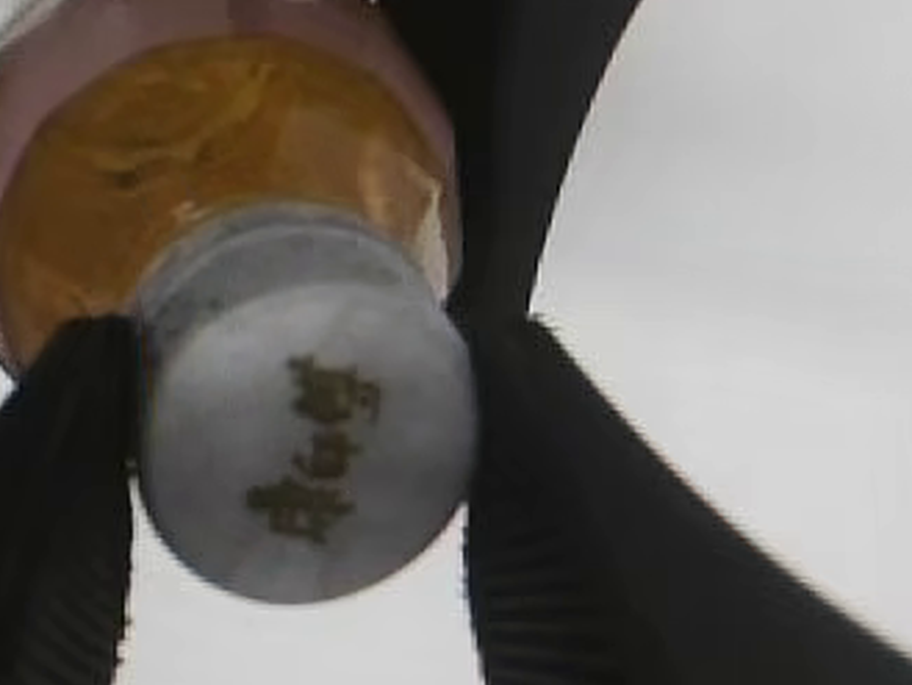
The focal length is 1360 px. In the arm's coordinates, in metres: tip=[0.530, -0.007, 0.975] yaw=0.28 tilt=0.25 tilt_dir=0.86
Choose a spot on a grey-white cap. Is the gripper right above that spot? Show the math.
Grey-white cap: pixel (306, 436)
Where the gripper would land: (306, 430)
Offset right in the image ≈ -0.003 m
Offset up in the image ≈ 0.007 m
Image right, in the arm's axes = (cos(yaw), sin(yaw)) = (cos(0.28), sin(0.28)) = (0.961, 0.276)
Image up, in the arm's axes = (-sin(yaw), cos(yaw)) = (-0.276, 0.961)
Move = offset right × image right + offset up × image up = -0.003 × (0.961, 0.276) + 0.007 × (-0.276, 0.961) = (-0.005, 0.006) m
Target = tip + move = (0.530, -0.007) + (-0.005, 0.006) = (0.525, -0.001) m
Length of the move = √((-0.005)² + 0.006²) = 0.008 m
Lined up (within 0.02 m)? 0.008 < 0.02, so yes
